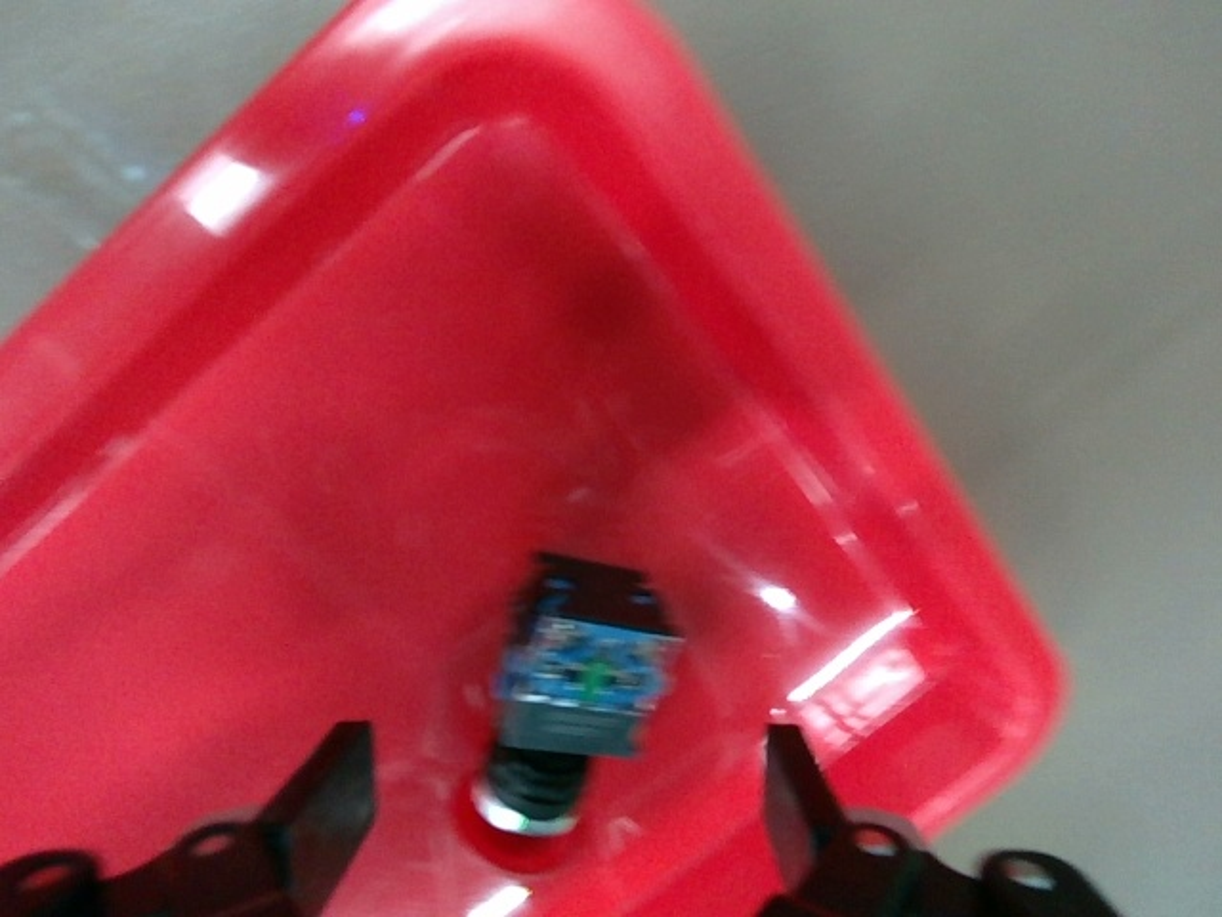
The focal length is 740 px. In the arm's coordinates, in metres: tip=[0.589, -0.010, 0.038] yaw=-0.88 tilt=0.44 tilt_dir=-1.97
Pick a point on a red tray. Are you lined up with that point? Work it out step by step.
Red tray: pixel (478, 304)
Where the gripper would land: (558, 690)
Offset right in the picture ≈ -0.010 m
Offset up in the picture ≈ 0.087 m
Picture right, in the arm's axes = (cos(yaw), sin(yaw)) = (cos(-0.88), sin(-0.88)) = (0.637, -0.771)
Picture up, in the arm's axes = (-sin(yaw), cos(yaw)) = (0.771, 0.637)
Move = offset right * picture right + offset up * picture up = -0.010 * (0.637, -0.771) + 0.087 * (0.771, 0.637) = (0.061, 0.063) m
Target = tip + move = (0.589, -0.010) + (0.061, 0.063) = (0.650, 0.053) m
Distance to move = sqrt(0.061^2 + 0.063^2) = 0.088 m
Lined up (within 0.02 m)? 0.088 >= 0.02, so no
